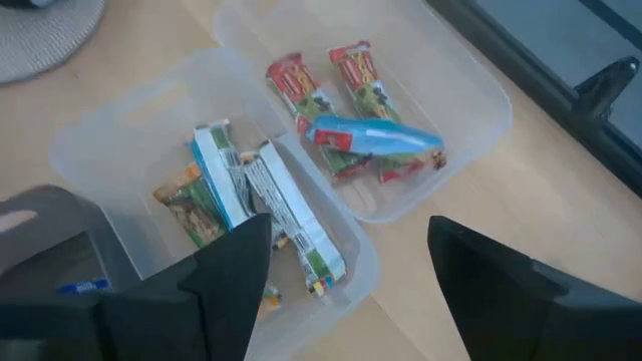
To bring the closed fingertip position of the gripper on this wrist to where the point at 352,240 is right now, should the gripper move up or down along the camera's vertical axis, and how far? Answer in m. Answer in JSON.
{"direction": "down", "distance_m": 0.031}

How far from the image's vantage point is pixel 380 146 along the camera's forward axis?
26.1cm

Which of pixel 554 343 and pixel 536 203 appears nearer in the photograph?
pixel 554 343

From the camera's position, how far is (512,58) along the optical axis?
30.5 cm

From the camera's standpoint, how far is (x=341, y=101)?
306 millimetres

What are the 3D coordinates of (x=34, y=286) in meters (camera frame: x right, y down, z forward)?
(-0.231, 0.086, 0.262)

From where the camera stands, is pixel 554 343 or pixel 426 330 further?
pixel 426 330

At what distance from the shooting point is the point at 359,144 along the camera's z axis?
0.26 metres

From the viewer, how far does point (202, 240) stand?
257 millimetres

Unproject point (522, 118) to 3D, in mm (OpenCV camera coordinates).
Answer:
(193, -58, 308)

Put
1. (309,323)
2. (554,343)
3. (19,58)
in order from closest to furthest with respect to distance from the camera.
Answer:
(554,343) < (309,323) < (19,58)

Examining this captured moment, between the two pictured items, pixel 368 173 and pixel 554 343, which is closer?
pixel 554 343

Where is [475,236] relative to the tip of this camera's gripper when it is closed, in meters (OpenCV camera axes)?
(0.032, -0.003, -0.020)

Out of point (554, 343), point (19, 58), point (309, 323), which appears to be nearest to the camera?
point (554, 343)

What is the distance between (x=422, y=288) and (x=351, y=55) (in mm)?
209

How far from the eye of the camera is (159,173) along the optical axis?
0.939 feet

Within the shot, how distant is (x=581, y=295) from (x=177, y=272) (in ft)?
0.26

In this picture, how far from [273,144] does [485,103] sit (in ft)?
0.67

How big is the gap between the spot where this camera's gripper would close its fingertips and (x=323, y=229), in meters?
0.15

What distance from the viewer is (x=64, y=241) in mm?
271

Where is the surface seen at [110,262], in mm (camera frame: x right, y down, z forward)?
(-130, 51, 201)

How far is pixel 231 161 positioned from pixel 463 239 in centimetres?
21.6

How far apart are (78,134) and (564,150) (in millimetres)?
398

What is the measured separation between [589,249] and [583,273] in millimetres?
22

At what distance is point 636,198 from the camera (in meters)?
0.29

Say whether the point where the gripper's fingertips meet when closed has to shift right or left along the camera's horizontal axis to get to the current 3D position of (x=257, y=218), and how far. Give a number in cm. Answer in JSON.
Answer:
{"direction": "left", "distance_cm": 3.0}

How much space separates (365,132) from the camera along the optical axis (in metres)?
0.26
